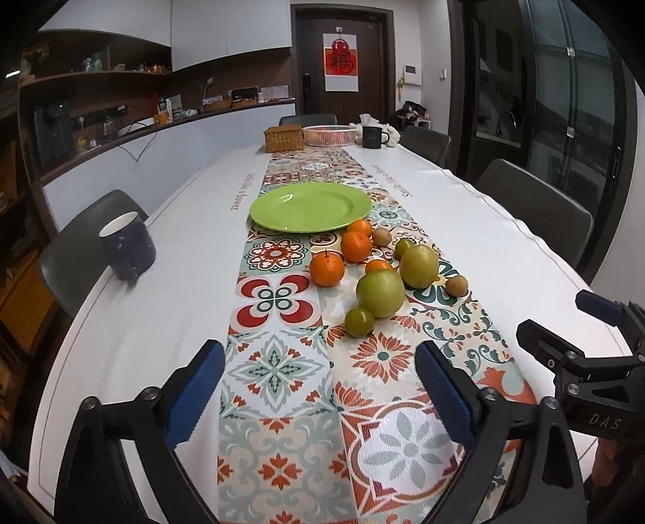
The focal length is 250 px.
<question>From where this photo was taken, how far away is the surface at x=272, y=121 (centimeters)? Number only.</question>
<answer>174.0</answer>
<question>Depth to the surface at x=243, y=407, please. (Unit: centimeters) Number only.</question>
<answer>17.8</answer>
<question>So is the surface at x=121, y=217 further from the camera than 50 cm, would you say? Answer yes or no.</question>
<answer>No</answer>
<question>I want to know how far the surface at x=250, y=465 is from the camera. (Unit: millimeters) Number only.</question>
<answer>139</answer>
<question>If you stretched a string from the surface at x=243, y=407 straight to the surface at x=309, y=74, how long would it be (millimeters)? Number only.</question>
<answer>2622</answer>
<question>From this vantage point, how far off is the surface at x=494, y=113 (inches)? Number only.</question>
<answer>72.1</answer>
